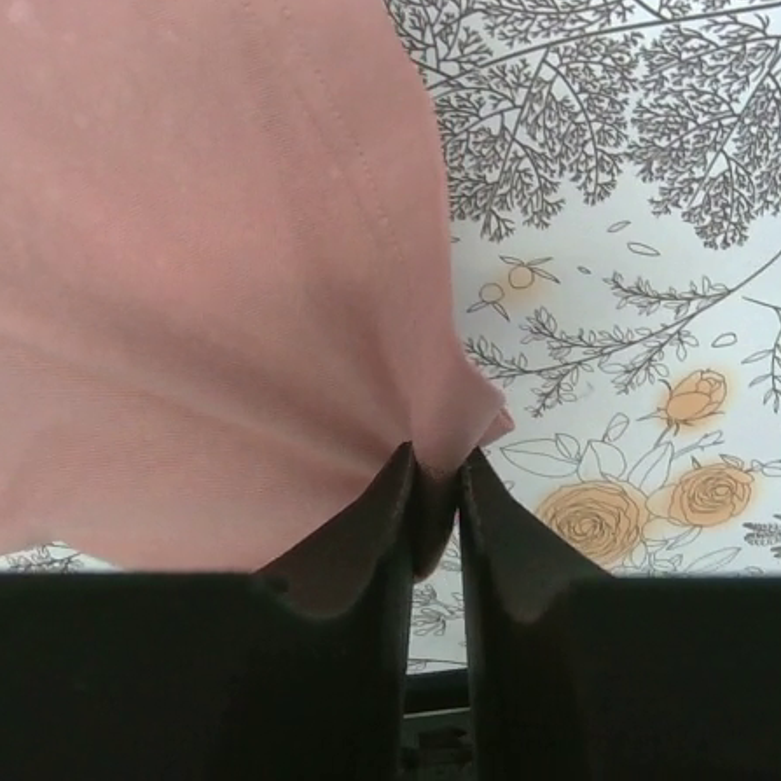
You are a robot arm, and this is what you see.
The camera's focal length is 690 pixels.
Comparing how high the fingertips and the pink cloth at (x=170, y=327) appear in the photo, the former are lower.
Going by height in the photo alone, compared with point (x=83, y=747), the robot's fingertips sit higher.
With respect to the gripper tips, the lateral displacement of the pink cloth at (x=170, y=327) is 0.068 metres left.
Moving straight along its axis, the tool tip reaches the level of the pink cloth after 0.037 metres.
